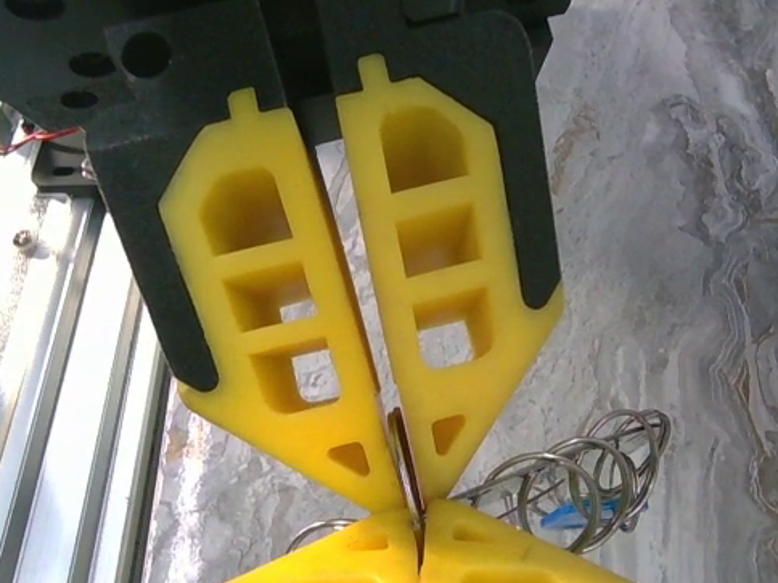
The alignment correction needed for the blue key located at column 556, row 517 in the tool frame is 0.057 meters right and 0.113 meters down.
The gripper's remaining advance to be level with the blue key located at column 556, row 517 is 0.119 meters.
